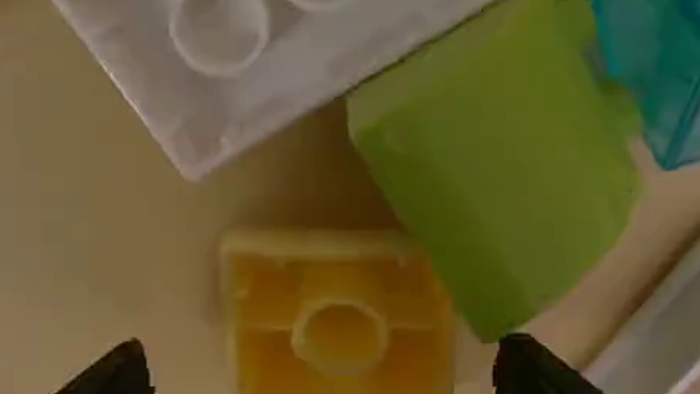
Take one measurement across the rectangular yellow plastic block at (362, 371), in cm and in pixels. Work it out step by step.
Actual size ≈ 3.3 cm
Opposite edges: (234, 371), (453, 371)
Apparent size = 453 - 234 = 219 px
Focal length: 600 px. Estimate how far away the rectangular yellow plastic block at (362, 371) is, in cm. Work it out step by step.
Distance = focal length · actual size / apparent size = 600 · 3.3 / 219 = 9.0 cm
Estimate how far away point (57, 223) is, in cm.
10.5
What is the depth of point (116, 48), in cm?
8.2
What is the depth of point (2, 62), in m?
0.095
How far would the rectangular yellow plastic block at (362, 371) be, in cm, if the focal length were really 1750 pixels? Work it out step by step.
Distance = focal length · actual size / apparent size = 1750 · 3.3 / 219 = 26.4 cm
